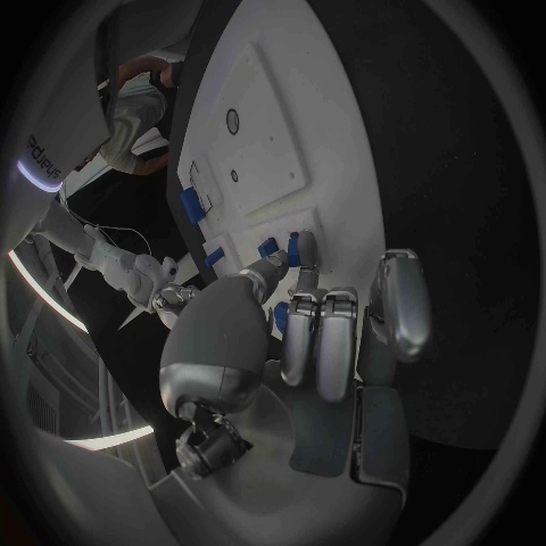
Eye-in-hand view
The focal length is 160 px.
Where along the depth axis is the small blue peg seen at x=294, y=256, counting from the camera (inches)? Answer: 5.2in
I need to know which is nearer the camera, the point at x=281, y=107 or the point at x=239, y=173. Answer: the point at x=281, y=107
Which of these is closer to the viewer: the point at x=380, y=131 or the point at x=279, y=108? Answer: the point at x=380, y=131
Which one is less deep in the scene, the point at x=275, y=197 or the point at x=231, y=209? Answer: the point at x=275, y=197
How far away from the viewer does the point at x=289, y=259 sit (inches)? Answer: 5.3in
Measure how far the point at x=239, y=173 and the small blue peg seen at x=294, y=256 are from each other. (in inches) Answer: 3.8in
